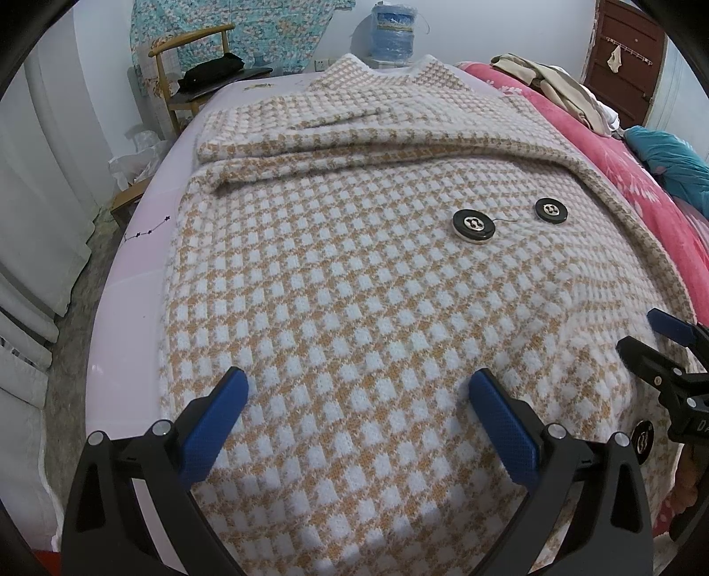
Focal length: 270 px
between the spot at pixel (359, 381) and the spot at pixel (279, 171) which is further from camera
the spot at pixel (279, 171)
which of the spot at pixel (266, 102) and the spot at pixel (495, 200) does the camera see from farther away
the spot at pixel (266, 102)
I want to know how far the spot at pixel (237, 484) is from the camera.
about 8.2 cm
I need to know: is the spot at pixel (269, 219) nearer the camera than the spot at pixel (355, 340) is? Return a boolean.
false
